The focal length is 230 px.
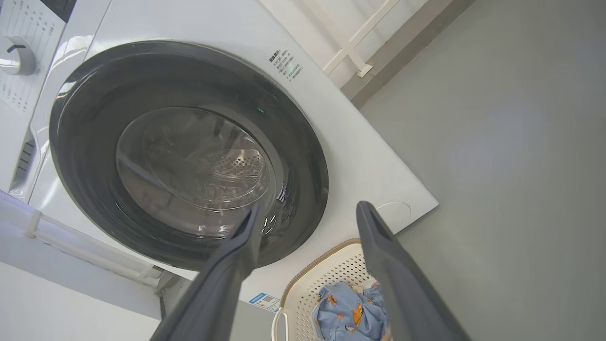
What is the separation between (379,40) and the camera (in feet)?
3.75

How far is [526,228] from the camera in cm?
39.0

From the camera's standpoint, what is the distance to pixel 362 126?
399 mm

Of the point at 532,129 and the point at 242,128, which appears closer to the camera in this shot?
the point at 242,128

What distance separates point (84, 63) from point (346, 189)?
448mm

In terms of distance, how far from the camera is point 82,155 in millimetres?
361

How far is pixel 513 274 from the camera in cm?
36.6

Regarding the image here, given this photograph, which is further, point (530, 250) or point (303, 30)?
point (303, 30)

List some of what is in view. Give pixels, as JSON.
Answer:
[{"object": "control dial", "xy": [17, 55]}]

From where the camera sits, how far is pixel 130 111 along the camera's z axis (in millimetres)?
345

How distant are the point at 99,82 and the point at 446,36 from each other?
112.2 centimetres

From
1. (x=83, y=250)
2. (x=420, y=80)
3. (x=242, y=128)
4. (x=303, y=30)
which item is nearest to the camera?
(x=242, y=128)

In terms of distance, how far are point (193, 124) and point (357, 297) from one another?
1.482ft

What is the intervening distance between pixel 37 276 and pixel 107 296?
32.9 centimetres

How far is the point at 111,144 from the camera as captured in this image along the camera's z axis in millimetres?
375

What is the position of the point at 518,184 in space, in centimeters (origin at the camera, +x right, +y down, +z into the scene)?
(41.5, 2.6, 43.7)

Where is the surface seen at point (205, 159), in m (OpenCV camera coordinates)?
(-0.186, -0.021, 0.463)

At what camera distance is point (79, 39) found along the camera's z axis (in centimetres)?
31.1
